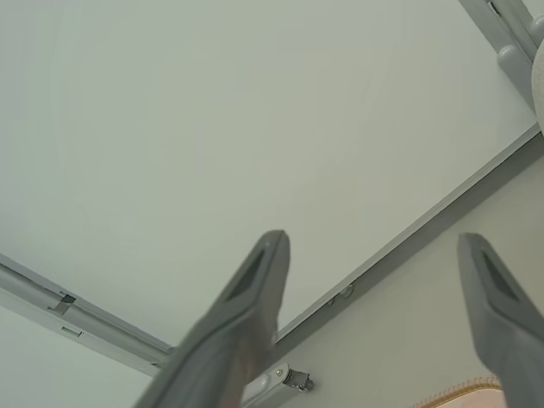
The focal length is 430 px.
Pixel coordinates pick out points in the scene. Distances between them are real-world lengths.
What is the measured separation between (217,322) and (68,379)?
888 millimetres

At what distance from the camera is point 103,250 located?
0.937 metres

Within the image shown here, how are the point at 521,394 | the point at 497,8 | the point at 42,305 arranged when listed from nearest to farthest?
1. the point at 521,394
2. the point at 497,8
3. the point at 42,305

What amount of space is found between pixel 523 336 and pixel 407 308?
79.5cm

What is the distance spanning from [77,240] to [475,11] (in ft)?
2.815

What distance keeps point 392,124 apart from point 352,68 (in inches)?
4.85

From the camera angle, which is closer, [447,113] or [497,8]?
[497,8]

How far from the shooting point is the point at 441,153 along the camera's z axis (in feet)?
2.474

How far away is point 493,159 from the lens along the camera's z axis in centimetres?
74.5

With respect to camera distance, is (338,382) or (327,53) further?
(338,382)

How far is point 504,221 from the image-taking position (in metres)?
0.725

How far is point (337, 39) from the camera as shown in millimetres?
679

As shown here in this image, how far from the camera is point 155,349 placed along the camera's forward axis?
1.049 meters

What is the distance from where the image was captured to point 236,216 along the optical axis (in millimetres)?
866

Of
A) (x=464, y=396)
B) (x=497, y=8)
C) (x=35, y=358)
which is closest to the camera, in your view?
(x=464, y=396)

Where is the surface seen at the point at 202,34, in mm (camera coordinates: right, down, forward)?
(-107, -267, 703)

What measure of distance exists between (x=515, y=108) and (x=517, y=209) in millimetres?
186

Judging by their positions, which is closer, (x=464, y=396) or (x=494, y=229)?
(x=464, y=396)

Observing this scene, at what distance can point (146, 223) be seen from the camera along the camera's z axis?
89.4 cm

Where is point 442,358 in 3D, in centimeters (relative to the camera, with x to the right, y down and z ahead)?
(28.2, 25.9, 66.1)

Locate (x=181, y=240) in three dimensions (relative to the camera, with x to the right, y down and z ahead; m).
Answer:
(-0.178, 0.075, 0.908)

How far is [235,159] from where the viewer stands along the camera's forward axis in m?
0.804
